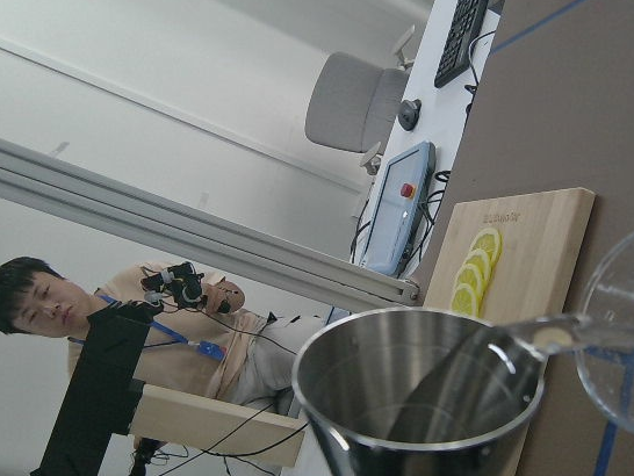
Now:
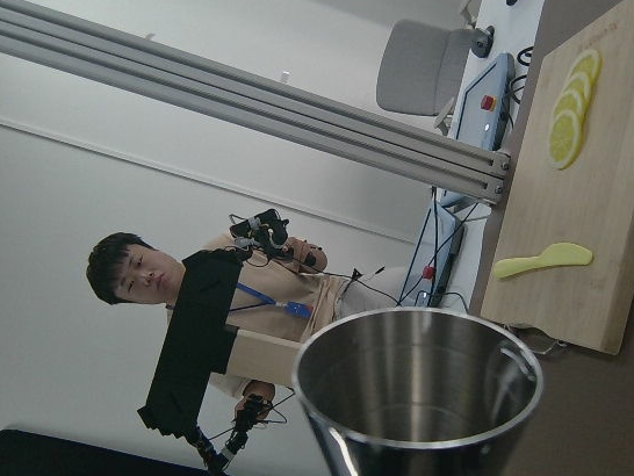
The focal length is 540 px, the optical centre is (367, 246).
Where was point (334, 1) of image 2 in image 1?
[271, 20]
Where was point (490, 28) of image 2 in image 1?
[417, 102]
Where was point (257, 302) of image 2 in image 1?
[168, 340]
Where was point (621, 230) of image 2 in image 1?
hidden
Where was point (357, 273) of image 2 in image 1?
[272, 317]
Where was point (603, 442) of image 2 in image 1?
out of view
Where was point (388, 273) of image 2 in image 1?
[303, 324]
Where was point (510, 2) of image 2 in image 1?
[438, 85]
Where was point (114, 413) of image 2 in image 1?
[3, 436]
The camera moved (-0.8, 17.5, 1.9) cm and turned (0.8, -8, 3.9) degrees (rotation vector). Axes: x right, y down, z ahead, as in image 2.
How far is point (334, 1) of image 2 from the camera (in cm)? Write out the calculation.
Same point in image 1: (271, 20)
Lens distortion: small
With the camera's turn undone = (271, 20) rotated by (-0.8, 8, -3.9) degrees = (333, 37)
Shift in y = 37 − 1 = 36 px
Pixels from centre = 37 − 246 = -209 px
Depth = (focal length × move down − pixels from centre × move ahead) ÷ shift = (540 × 17.5 − (-209) × 1.9) ÷ 36 = (9450 − (-397.1)) ÷ 36 = 9847.1 ÷ 36 = 273.5 cm
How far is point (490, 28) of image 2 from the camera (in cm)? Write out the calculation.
Same point in image 1: (417, 102)
Lens distortion: small
With the camera's turn undone = (417, 102) rotated by (-0.8, 8, -3.9) degrees = (484, 101)
Shift in y = 101 − 28 = 73 px
Pixels from centre = 101 − 246 = -145 px
Depth = (focal length × move down − pixels from centre × move ahead) ÷ shift = (540 × 17.5 − (-145) × 1.9) ÷ 73 = (9450 − (-275.5)) ÷ 73 = 9725.5 ÷ 73 = 133.2 cm
